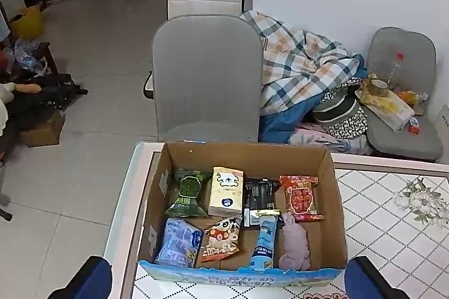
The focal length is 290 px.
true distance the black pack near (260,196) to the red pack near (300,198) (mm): 82
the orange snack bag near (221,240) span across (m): 0.056
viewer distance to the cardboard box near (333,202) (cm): 49.6
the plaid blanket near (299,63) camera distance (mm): 1095
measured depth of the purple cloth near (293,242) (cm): 49.9
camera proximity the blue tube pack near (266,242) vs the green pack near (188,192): blue tube pack
